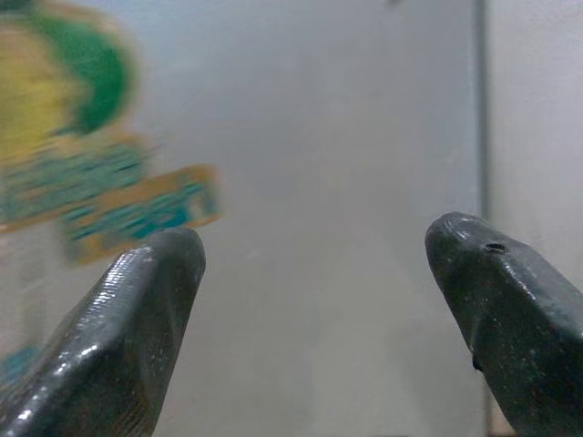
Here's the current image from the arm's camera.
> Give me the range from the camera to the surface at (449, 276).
3.6 inches
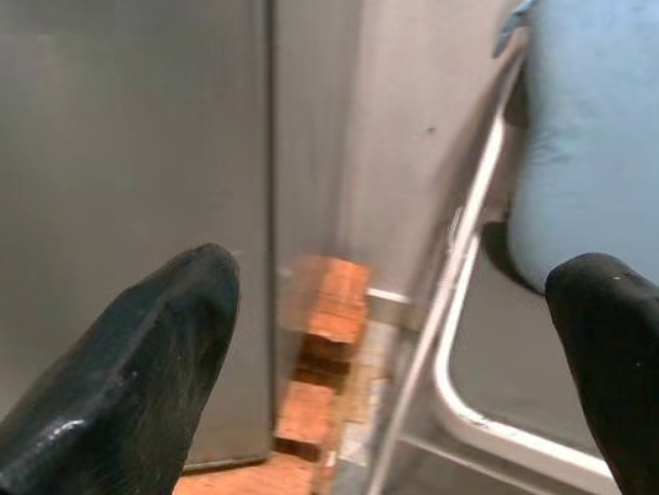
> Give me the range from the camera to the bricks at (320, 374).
35.5 inches
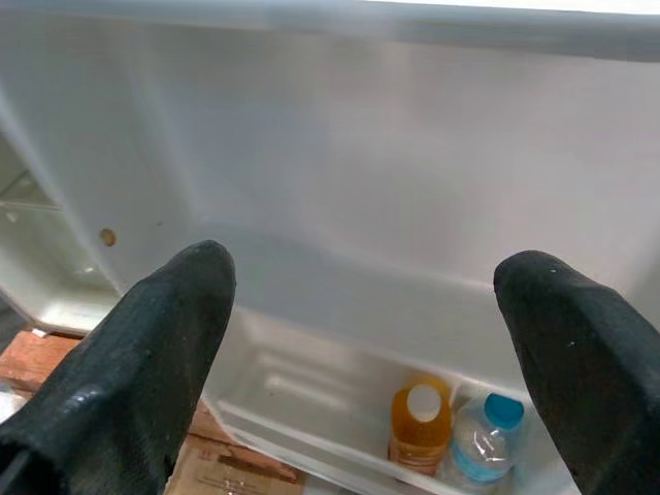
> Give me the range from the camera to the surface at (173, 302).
2.7 inches
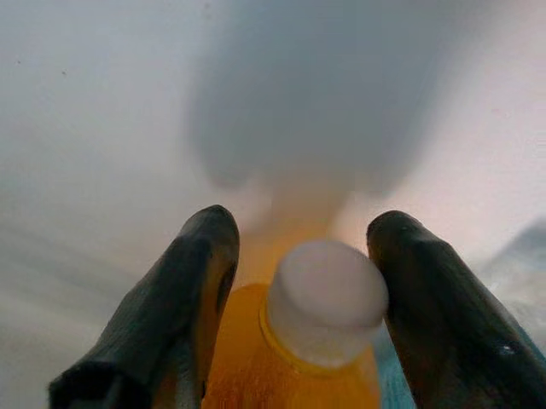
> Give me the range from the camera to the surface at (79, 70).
4.2 inches
